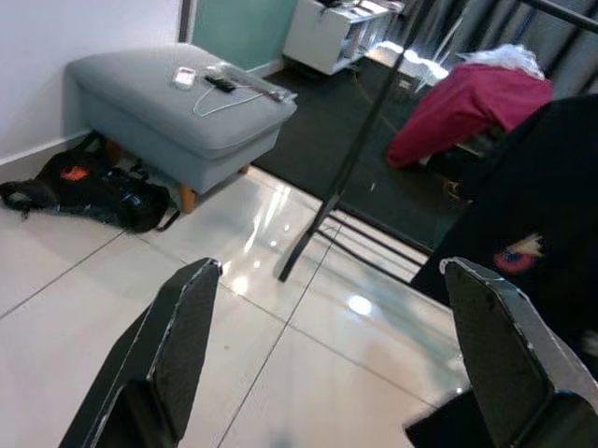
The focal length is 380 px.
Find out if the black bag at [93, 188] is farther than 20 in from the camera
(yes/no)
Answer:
Yes
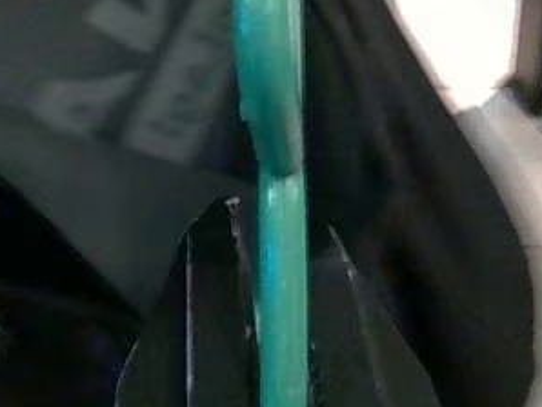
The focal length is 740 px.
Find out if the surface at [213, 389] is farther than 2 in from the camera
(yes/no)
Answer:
Yes
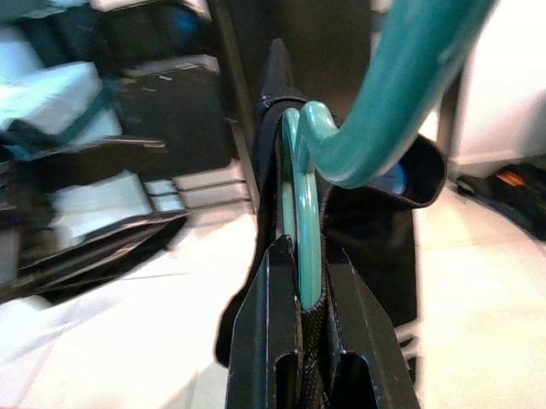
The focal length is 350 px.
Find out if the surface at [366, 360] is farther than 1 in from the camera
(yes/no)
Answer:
Yes
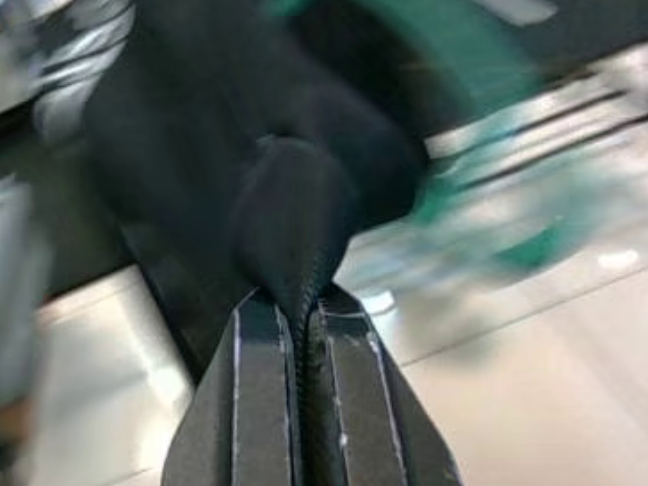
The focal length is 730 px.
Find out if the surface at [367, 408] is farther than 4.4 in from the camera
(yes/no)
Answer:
No
